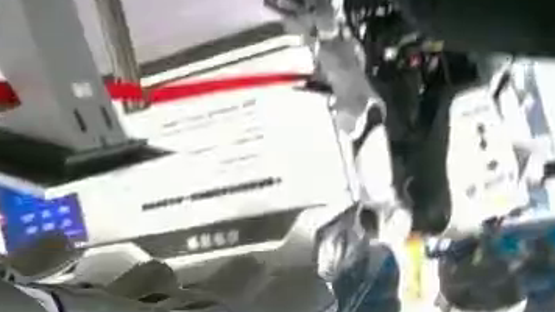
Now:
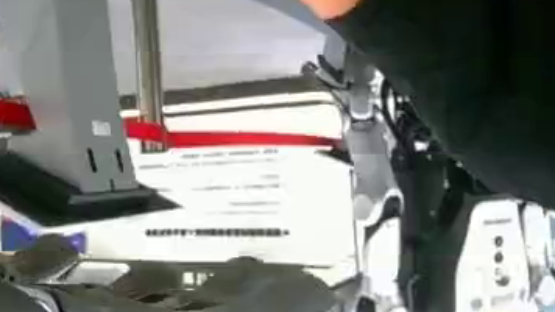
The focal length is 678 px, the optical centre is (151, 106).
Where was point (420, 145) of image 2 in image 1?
[390, 53]
